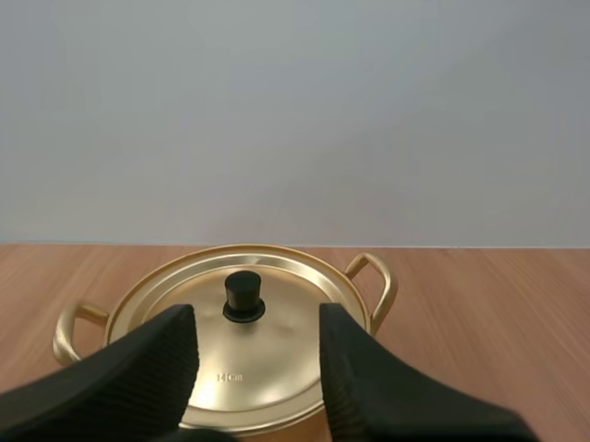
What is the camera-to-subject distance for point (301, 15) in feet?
1.132

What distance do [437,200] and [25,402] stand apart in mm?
432

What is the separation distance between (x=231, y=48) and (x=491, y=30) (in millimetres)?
241

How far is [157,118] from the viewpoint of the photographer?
1.275ft

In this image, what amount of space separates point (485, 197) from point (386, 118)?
15.4 cm

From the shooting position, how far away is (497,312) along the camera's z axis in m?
0.365

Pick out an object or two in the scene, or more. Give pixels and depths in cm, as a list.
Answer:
- pot (273, 438): 19.6 cm
- lid (273, 367): 21.6 cm

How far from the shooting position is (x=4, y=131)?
0.393 m

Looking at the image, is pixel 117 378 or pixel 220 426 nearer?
pixel 117 378

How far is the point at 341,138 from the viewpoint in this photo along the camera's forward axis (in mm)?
403

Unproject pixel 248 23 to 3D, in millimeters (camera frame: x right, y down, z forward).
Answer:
(-42, -178, 347)

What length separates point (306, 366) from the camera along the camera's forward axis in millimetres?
220

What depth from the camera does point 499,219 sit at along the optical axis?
1.488ft

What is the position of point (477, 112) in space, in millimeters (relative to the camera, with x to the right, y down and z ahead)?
(186, -111, 391)

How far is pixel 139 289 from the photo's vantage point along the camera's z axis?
10.96 inches

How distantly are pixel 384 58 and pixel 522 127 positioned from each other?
0.166 m

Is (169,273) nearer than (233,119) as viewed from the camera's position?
Yes
